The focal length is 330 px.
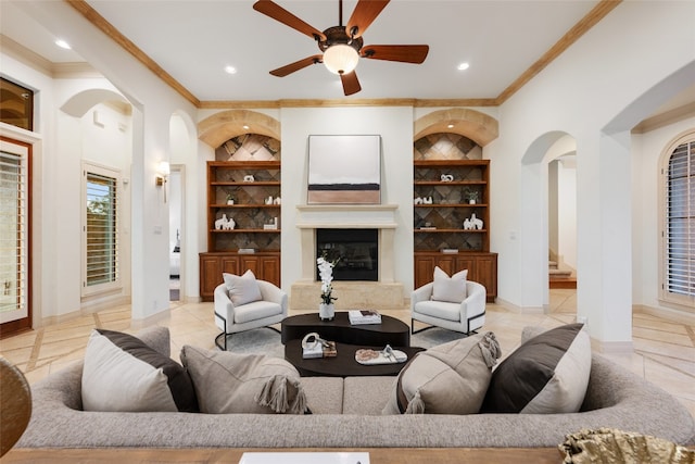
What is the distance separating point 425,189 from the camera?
6441 mm

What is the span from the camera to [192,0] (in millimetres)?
3201

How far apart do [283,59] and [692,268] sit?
6.30m

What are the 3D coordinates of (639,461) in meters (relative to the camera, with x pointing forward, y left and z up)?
(0.75, -0.67, -0.52)

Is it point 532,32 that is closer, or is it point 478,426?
point 478,426

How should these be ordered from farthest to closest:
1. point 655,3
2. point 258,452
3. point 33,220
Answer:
point 33,220 > point 655,3 > point 258,452

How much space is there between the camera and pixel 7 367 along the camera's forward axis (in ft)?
1.99

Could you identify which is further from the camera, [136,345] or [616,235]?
[616,235]

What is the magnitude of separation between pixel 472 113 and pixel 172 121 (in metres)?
5.41

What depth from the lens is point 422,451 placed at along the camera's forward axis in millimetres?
888

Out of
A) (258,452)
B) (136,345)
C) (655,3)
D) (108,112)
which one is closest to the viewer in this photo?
(258,452)

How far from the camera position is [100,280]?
5.29 m

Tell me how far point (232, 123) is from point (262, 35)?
2.31 metres

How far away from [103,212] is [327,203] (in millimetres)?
3626

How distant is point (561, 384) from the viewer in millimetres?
1027

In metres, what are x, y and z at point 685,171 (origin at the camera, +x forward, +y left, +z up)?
(4.68, -4.82, 0.87)

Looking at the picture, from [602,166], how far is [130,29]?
209 inches

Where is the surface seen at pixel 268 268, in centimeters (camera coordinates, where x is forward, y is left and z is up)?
(589, 141, -66)

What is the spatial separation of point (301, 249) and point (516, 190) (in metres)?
3.61

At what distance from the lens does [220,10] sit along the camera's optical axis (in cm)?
334

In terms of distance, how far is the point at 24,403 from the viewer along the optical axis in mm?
625

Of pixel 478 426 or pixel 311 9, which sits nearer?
pixel 478 426

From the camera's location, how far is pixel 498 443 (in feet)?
3.00
